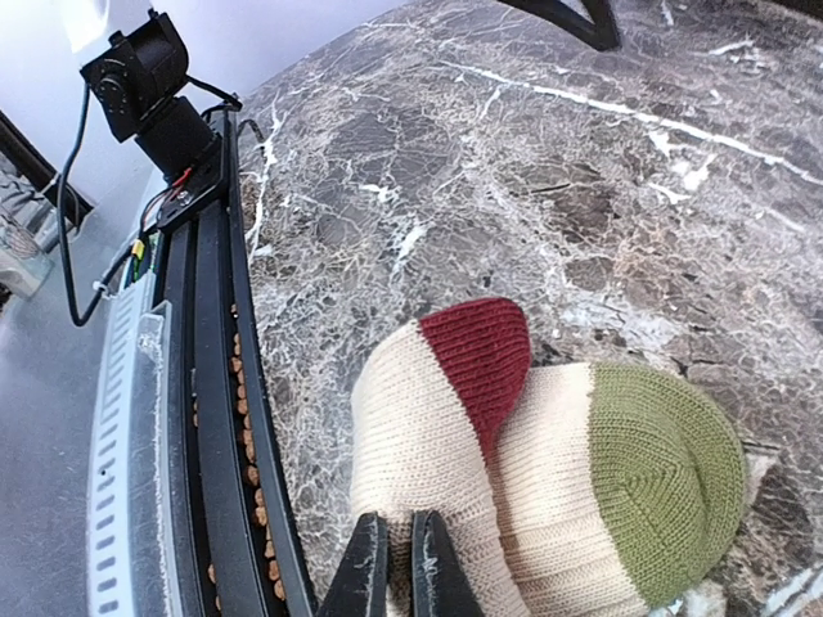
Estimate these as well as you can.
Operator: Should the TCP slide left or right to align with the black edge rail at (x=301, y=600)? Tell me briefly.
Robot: Relative to my fingers, the black edge rail at (x=301, y=600) is on my left.
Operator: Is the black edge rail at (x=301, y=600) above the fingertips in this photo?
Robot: No.
